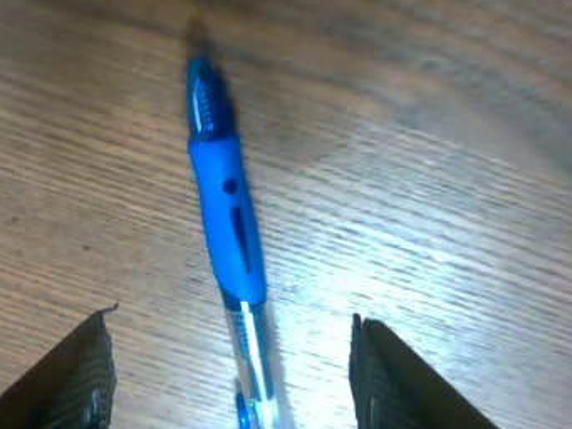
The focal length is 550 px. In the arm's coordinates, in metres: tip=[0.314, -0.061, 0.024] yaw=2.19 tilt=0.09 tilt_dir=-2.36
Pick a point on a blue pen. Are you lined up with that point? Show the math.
Blue pen: at (234, 247)
Where the gripper would land: (236, 266)
Error right in the image: about -0.001 m
Error up in the image: about 0.006 m
Image right, in the arm's axes = (cos(yaw), sin(yaw)) = (cos(2.19), sin(2.19)) = (-0.580, 0.814)
Image up, in the arm's axes = (-sin(yaw), cos(yaw)) = (-0.814, -0.580)
Move = error right * image right + error up * image up = -0.001 * (-0.580, 0.814) + 0.006 * (-0.814, -0.580) = (-0.004, -0.004) m
New position = tip + move = (0.314, -0.061) + (-0.004, -0.004) = (0.310, -0.065) m
Distance to move = sqrt((-0.004)^2 + (-0.004)^2) = 0.006 m
Lined up (within 0.02 m)? 0.006 < 0.02, so yes
